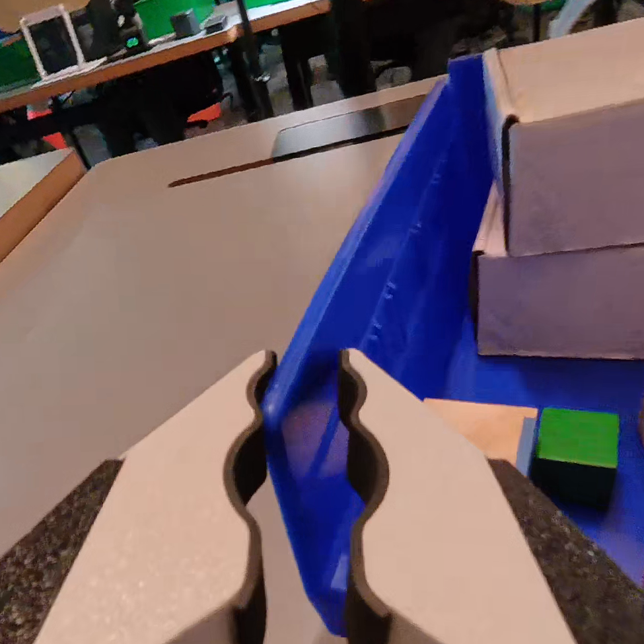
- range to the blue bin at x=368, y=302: 18 centimetres.
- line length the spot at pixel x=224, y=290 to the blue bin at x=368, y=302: 23 centimetres.
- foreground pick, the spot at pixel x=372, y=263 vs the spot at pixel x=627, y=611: The spot at pixel x=627, y=611.
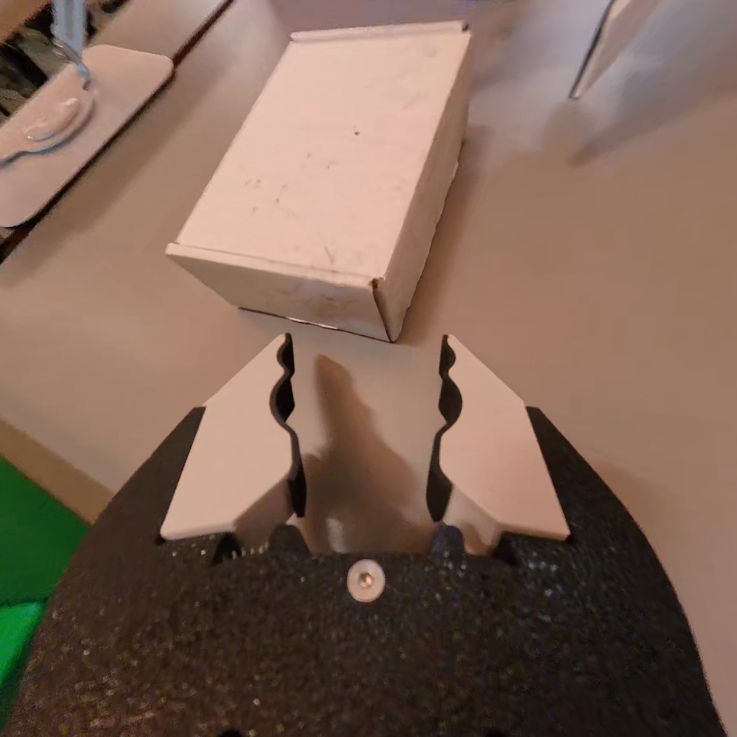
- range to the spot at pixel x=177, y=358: 19 centimetres.
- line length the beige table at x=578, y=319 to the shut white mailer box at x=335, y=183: 13 centimetres.
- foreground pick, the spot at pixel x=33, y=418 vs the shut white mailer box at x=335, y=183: The shut white mailer box at x=335, y=183.
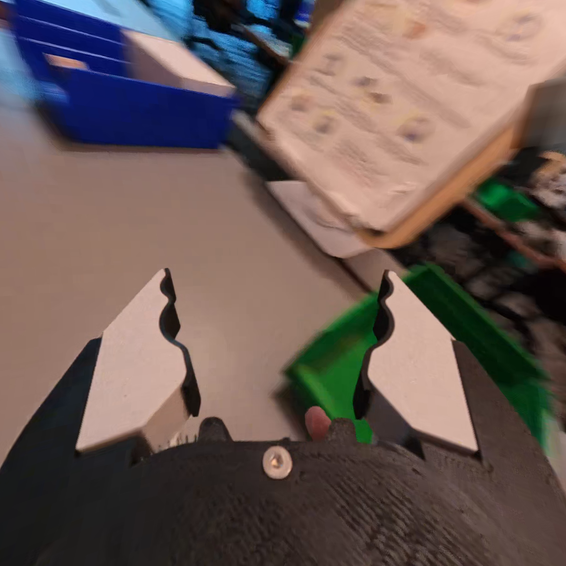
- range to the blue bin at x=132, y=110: 38 centimetres.
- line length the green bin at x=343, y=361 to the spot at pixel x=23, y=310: 35 centimetres.
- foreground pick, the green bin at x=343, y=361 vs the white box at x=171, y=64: The green bin.
